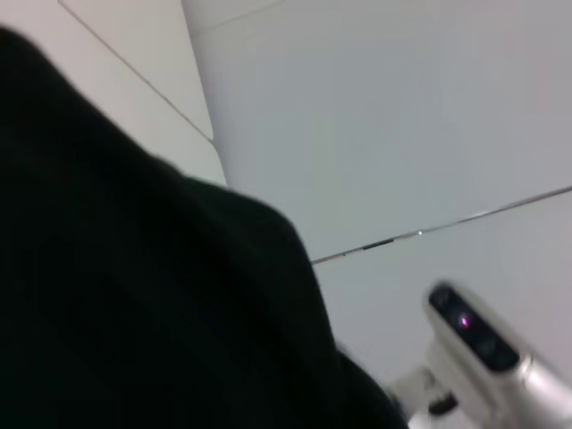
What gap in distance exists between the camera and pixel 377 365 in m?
0.689

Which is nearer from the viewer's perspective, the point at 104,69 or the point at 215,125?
the point at 104,69

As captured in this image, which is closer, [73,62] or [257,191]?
[73,62]

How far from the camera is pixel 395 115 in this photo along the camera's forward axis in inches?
27.96

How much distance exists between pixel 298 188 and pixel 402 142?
14.7cm

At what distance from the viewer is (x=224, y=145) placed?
0.758 meters

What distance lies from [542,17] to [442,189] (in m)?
0.243

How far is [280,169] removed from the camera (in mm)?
739

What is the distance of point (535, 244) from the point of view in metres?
0.661

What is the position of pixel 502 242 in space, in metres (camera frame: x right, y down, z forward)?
(0.272, 0.030, 0.669)

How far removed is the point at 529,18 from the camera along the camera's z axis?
0.681 meters

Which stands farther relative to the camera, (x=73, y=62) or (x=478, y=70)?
(x=478, y=70)

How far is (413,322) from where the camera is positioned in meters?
0.684

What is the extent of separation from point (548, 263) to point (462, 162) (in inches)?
6.18

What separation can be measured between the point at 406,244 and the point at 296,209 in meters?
0.150

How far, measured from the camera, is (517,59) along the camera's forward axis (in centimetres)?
68.1

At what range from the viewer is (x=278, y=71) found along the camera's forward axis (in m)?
0.752

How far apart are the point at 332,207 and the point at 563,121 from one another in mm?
297

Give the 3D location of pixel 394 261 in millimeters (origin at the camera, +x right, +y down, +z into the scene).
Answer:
(147, 56, 695)

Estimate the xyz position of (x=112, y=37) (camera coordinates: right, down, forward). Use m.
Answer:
(-0.146, -0.158, 0.479)

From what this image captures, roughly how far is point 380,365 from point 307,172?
268 mm
